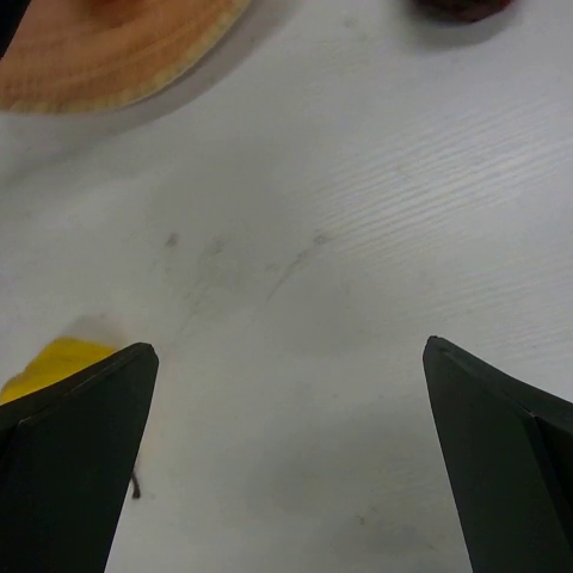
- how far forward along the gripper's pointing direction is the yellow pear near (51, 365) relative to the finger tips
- 0.070 m.
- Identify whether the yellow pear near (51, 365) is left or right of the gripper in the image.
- Left.
